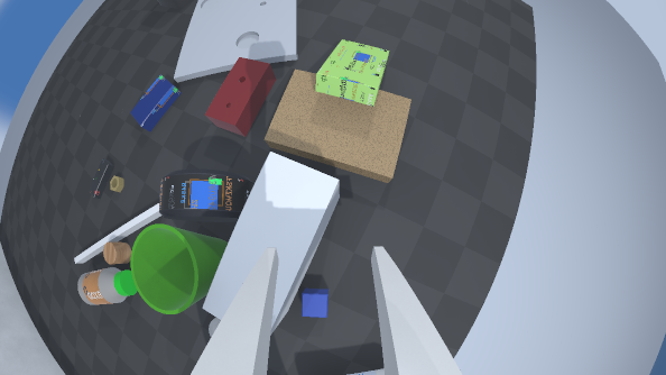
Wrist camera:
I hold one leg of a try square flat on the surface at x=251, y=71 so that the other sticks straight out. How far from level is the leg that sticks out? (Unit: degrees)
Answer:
Around 90°.
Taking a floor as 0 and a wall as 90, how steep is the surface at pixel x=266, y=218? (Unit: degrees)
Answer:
Around 0°.
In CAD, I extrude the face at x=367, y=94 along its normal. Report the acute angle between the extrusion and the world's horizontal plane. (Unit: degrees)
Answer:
Around 24°.
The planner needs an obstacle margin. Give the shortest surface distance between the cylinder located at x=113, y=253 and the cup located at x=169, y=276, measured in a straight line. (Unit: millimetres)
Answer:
Around 101 millimeters.
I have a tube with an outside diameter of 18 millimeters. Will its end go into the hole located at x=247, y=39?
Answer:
Yep.
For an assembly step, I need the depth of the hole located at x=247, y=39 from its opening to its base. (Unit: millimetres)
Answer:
Around 6 millimeters.
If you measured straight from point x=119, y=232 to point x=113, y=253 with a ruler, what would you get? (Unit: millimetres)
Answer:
Around 28 millimeters.
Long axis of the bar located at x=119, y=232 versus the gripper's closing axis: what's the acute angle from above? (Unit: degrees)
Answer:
Around 25°.
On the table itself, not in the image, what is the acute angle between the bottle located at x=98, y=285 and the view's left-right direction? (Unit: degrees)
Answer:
Around 18°.
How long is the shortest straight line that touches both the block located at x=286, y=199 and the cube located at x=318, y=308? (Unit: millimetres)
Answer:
Around 6 millimeters.
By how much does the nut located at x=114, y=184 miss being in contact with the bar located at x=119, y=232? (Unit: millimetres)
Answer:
Around 51 millimeters.
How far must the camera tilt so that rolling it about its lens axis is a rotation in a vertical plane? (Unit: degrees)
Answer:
Around 80°.
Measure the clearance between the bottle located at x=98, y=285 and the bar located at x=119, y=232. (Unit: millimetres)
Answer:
Around 24 millimeters.
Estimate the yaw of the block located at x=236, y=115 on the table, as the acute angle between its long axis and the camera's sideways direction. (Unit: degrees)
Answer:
Around 68°.
